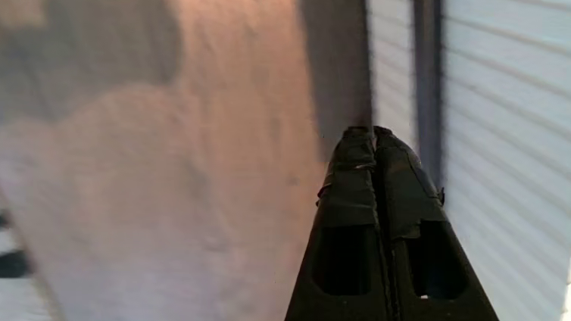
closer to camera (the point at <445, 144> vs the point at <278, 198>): point at <445, 144>
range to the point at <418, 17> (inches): 13.7
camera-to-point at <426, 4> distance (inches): 13.2
